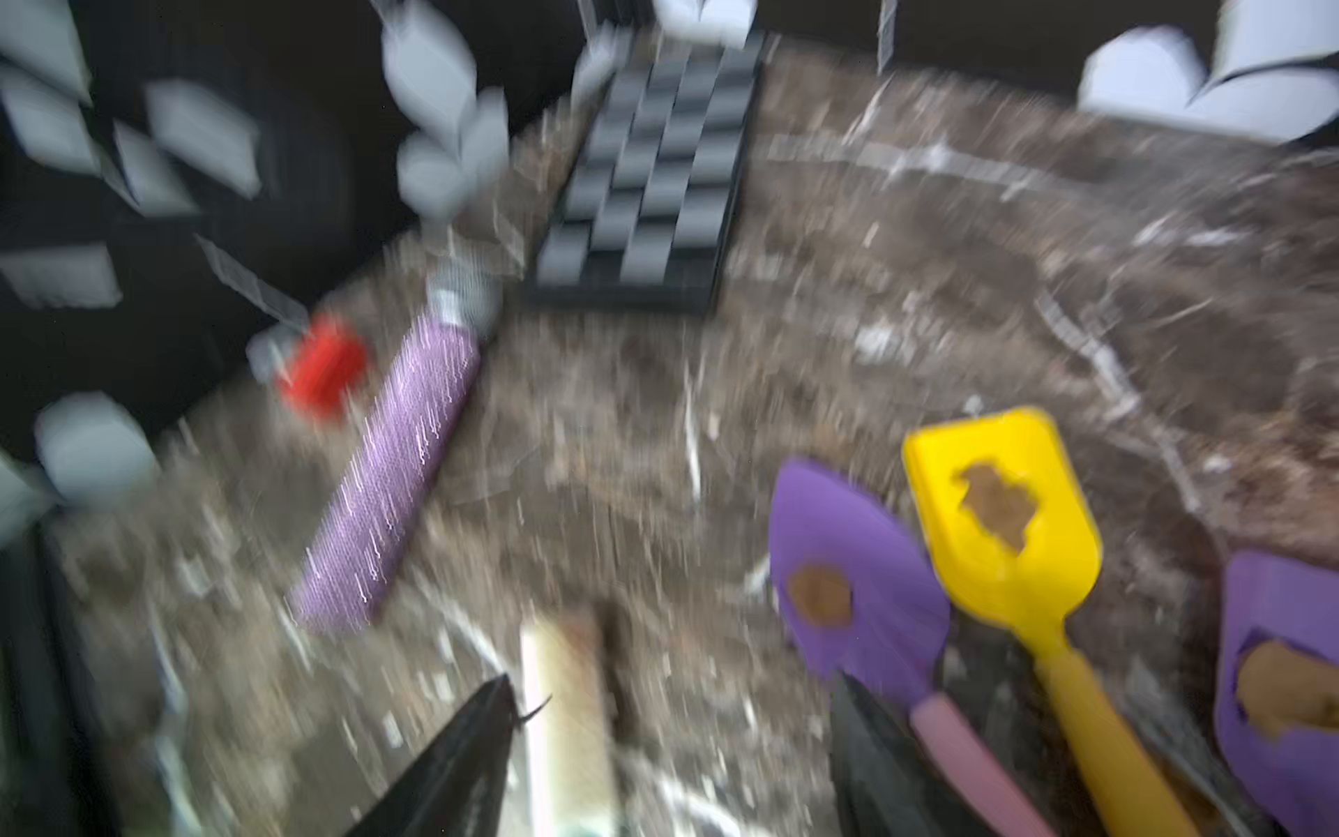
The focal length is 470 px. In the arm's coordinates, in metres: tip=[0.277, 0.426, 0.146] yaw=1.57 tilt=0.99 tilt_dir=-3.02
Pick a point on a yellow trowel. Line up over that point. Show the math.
Yellow trowel: pixel (1006, 521)
Where the gripper would land: (718, 710)
Error right in the picture ≈ 0.134 m
Error up in the picture ≈ 0.070 m
Picture right, in the arm's axes = (cos(yaw), sin(yaw)) = (cos(1.57), sin(1.57)) = (0.001, 1.000)
Picture up, in the arm's axes = (-sin(yaw), cos(yaw)) = (-1.000, 0.001)
Move = error right · picture right + error up · picture up = 0.134 · (0.001, 1.000) + 0.070 · (-1.000, 0.001) = (-0.070, 0.134) m
Goal = tip + move = (0.277, 0.426) + (-0.070, 0.134) = (0.207, 0.560) m
Length of the move = √((-0.070)² + 0.134²) = 0.151 m
Lined up to begin with (within 0.02 m)? 0.151 ≥ 0.02, so no
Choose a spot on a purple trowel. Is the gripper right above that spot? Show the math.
Purple trowel: pixel (834, 533)
Where the gripper would land: (718, 710)
Error right in the picture ≈ 0.061 m
Error up in the picture ≈ 0.071 m
Picture right, in the arm's axes = (cos(yaw), sin(yaw)) = (cos(1.57), sin(1.57)) = (0.001, 1.000)
Picture up, in the arm's axes = (-sin(yaw), cos(yaw)) = (-1.000, 0.001)
Move = error right · picture right + error up · picture up = 0.061 · (0.001, 1.000) + 0.071 · (-1.000, 0.001) = (-0.071, 0.061) m
Goal = tip + move = (0.277, 0.426) + (-0.071, 0.061) = (0.206, 0.487) m
Length of the move = √((-0.071)² + 0.061²) = 0.094 m
Lined up (within 0.02 m)? 0.094 ≥ 0.02, so no
